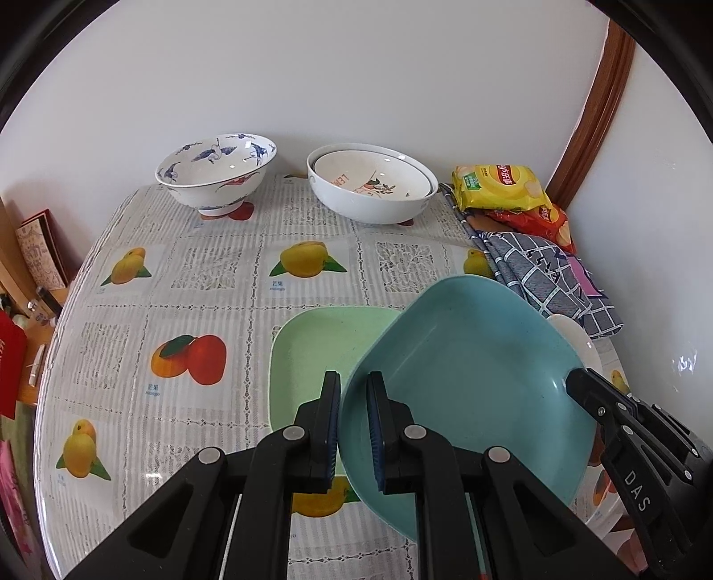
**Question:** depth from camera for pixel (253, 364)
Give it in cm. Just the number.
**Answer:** 23.8

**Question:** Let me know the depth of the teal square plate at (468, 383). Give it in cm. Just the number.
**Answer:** 14.2

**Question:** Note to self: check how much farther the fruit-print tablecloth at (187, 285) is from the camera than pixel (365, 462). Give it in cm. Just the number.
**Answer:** 16.7

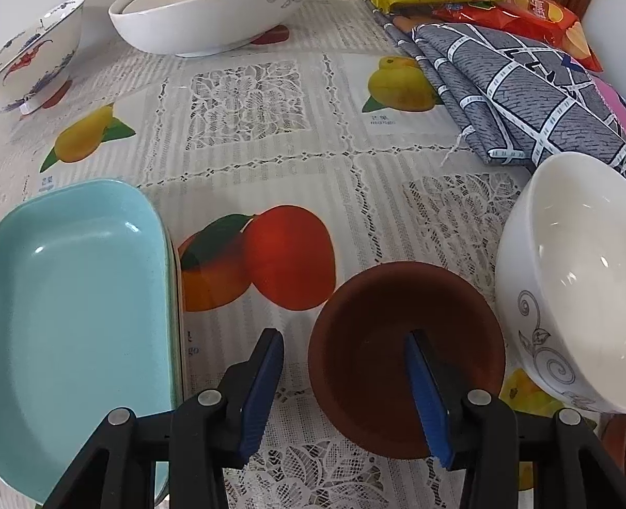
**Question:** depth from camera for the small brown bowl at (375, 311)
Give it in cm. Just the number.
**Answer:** 11.9

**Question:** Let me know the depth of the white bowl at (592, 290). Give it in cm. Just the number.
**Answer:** 13.8

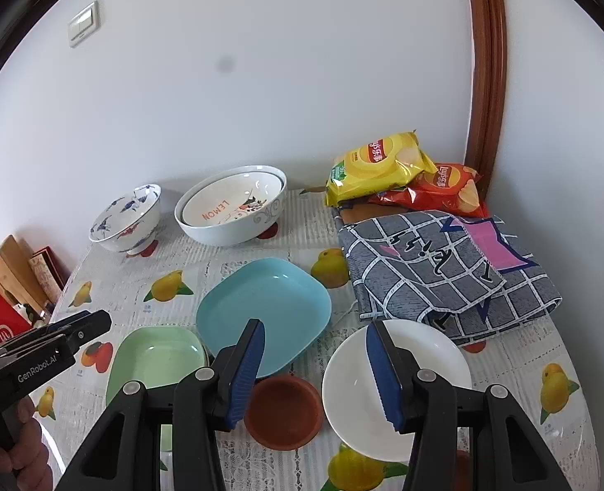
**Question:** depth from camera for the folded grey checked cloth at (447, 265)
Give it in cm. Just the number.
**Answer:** 27.7

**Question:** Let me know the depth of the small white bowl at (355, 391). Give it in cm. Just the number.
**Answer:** 19.3

